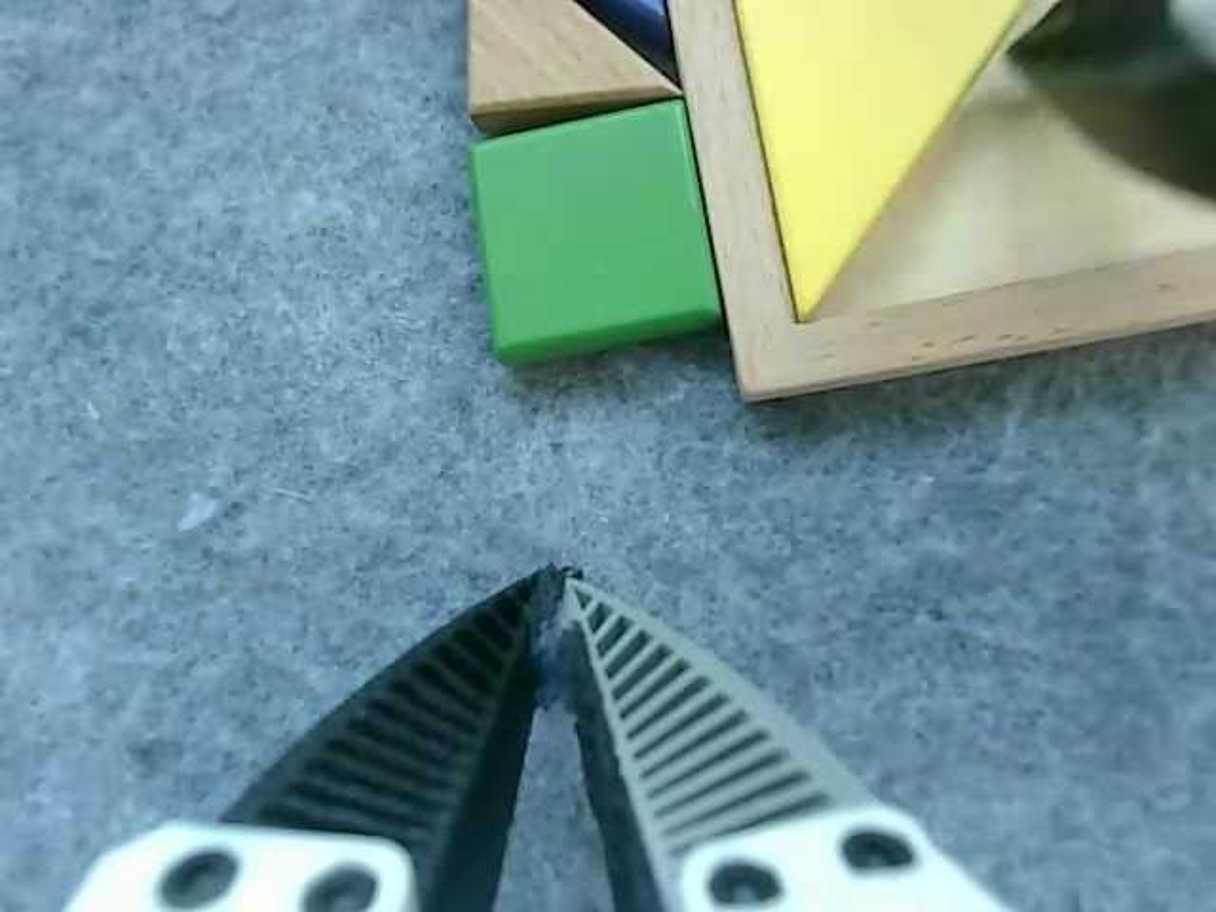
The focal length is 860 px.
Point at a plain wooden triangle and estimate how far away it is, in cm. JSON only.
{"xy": [551, 54], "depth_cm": 13.2}
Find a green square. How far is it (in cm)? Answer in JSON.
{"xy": [595, 232], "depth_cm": 12.9}
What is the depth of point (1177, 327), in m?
0.125
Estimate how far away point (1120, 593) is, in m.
0.123
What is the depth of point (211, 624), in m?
0.140
